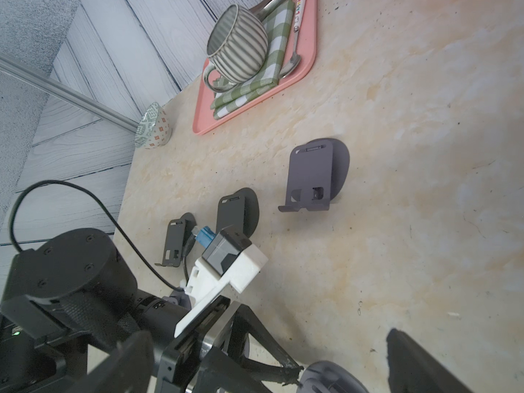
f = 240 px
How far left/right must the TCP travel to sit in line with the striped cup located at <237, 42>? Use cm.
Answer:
left: 5.4
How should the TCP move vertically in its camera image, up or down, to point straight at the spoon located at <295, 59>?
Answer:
up
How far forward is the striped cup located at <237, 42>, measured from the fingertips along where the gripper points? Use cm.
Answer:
37.0
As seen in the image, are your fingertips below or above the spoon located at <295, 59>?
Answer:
below
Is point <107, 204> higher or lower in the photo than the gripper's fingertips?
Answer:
higher
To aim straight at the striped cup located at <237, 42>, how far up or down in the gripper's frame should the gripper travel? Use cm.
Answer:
up: 11.9
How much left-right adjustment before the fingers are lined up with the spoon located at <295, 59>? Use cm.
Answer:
right: 3.5
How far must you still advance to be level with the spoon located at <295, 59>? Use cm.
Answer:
35.6
